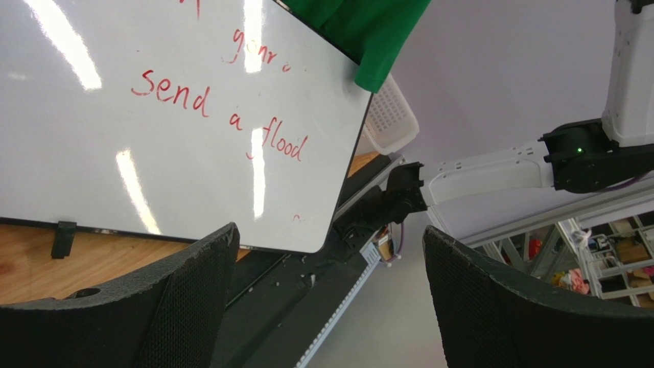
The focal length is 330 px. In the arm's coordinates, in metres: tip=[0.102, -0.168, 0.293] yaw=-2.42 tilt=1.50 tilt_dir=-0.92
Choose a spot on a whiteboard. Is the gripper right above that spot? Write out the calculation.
Whiteboard: pixel (185, 104)
Spot straight below the gripper: (129, 324)
Offset right in the picture ≈ -0.042 m, after correcting for the viewing angle (in raw pixels, the point is right of the landing spot)
Offset up in the picture ≈ 0.193 m
Picture right, in the arm's axes = (cos(yaw), sin(yaw)) = (cos(-2.42), sin(-2.42)) = (-0.751, -0.661)
Picture up, in the arm's axes = (-sin(yaw), cos(yaw)) = (0.661, -0.751)
Move = offset right × picture right + offset up × picture up = -0.042 × (-0.751, -0.661) + 0.193 × (0.661, -0.751) = (0.159, -0.117) m
Target = tip + move = (0.102, -0.168) + (0.159, -0.117) = (0.261, -0.285) m
Distance to move = √(0.159² + (-0.117)²) = 0.197 m
Lined up (within 0.02 m)? 0.197 ≥ 0.02, so no
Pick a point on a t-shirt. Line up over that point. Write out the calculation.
T-shirt: pixel (369, 26)
Spot straight below the gripper: (129, 324)
Offset right in the picture ≈ 0.122 m
Offset up in the picture ≈ 0.380 m
Picture right, in the arm's axes = (cos(yaw), sin(yaw)) = (cos(-2.42), sin(-2.42)) = (-0.751, -0.661)
Picture up, in the arm's axes = (-sin(yaw), cos(yaw)) = (0.661, -0.751)
Move = offset right × picture right + offset up × picture up = 0.122 × (-0.751, -0.661) + 0.380 × (0.661, -0.751) = (0.160, -0.366) m
Target = tip + move = (0.102, -0.168) + (0.160, -0.366) = (0.262, -0.534) m
Distance to move = √(0.160² + (-0.366)²) = 0.399 m
Lined up before the move (within 0.02 m)? 0.399 ≥ 0.02, so no
